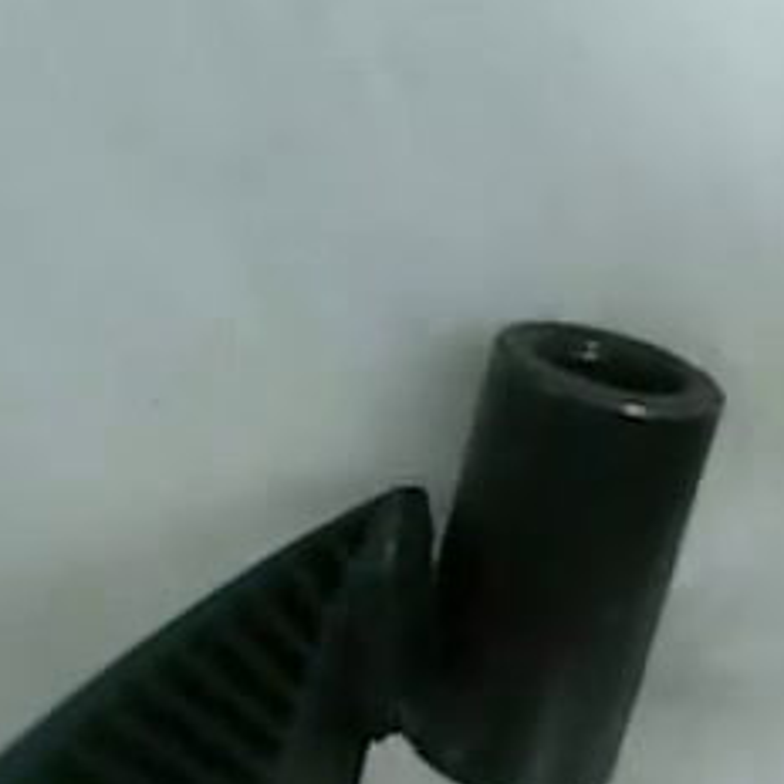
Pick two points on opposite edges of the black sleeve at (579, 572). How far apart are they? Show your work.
True span ≈ 2.0 cm
Opposite edges: (444, 532), (664, 598)
Span in pixels = √((664 − 444)² + (598 − 532)²) = 230 px
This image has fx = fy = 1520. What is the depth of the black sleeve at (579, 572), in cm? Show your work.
Distance = focal length × true span / span in pixels = 1520 × 2.0 / 230 = 13.2 cm
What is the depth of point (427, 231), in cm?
14.3
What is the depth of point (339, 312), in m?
0.146
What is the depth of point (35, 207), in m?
0.146
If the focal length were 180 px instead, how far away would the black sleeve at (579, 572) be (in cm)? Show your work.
Distance = focal length × true span / span in pixels = 180 × 2.0 / 230 = 1.6 cm
